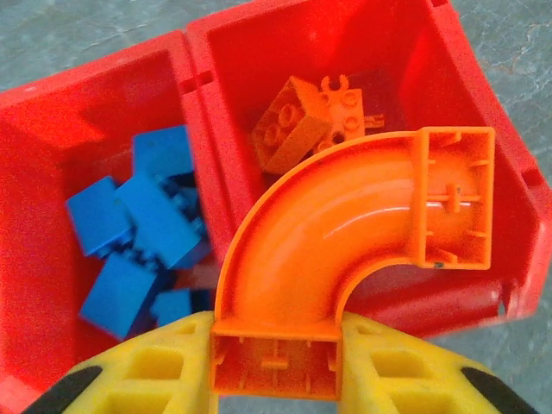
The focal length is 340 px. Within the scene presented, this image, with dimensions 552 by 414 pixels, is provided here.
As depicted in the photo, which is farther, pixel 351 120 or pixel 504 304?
pixel 351 120

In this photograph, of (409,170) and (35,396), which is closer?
(35,396)

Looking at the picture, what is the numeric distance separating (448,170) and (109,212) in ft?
0.603

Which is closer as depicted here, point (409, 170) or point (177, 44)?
point (409, 170)

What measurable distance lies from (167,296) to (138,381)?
0.423 feet

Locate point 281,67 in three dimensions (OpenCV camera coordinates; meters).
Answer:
(0.001, -0.082, 0.201)

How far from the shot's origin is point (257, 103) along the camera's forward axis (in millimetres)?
230

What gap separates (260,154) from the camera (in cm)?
20.8

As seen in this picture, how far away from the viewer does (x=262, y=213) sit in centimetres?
8.6

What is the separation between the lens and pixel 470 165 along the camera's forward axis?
8.2 centimetres

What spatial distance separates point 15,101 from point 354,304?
0.204 metres

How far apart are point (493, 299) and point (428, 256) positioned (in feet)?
0.317

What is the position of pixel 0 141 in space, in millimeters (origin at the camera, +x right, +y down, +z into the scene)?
(-144, -32, 173)

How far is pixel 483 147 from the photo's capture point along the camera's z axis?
3.11 inches

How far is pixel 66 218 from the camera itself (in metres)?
0.202

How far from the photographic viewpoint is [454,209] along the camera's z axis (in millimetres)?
79

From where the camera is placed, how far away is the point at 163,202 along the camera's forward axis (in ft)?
0.527

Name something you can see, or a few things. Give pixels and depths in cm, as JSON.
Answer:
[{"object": "orange arch-shaped lego", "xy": [345, 233], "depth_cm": 8.4}]
